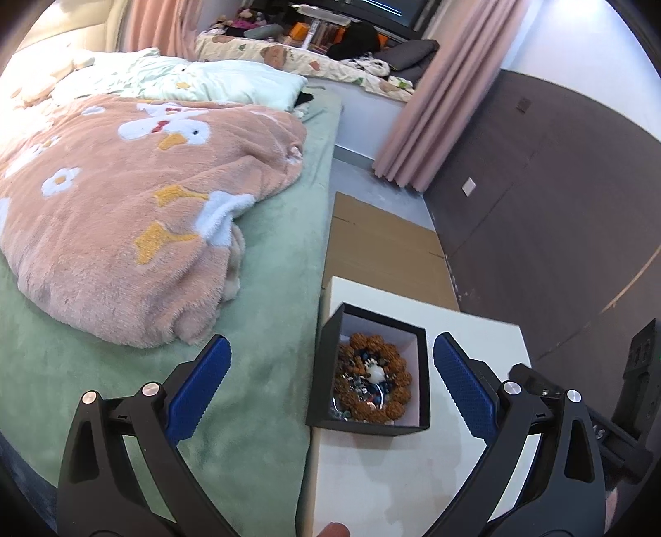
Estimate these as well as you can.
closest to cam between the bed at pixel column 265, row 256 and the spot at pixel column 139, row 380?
The spot at pixel column 139, row 380 is closer to the camera.
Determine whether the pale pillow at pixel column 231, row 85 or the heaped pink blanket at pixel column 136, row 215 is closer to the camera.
The heaped pink blanket is closer to the camera.
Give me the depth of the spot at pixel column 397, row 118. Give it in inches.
It's 54.8 inches away.
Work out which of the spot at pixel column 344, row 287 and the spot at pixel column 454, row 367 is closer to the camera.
The nearer one is the spot at pixel column 454, row 367.
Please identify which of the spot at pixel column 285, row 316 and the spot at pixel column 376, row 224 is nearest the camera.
The closer one is the spot at pixel column 285, row 316.
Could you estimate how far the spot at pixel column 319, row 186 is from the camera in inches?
I'd estimate 20.5 inches.
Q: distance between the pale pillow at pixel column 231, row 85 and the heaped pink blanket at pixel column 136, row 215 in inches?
Just about 23.8 inches.
